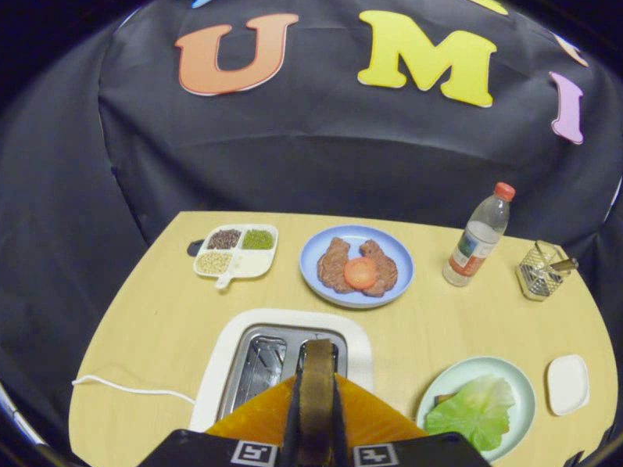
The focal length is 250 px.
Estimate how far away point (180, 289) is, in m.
0.407
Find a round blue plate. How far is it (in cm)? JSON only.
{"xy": [352, 232], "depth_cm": 51.9}
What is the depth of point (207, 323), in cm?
36.3
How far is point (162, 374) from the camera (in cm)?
28.7
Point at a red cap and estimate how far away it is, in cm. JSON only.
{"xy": [506, 192], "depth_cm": 28.8}
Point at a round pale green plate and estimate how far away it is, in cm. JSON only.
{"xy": [474, 368], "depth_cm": 29.4}
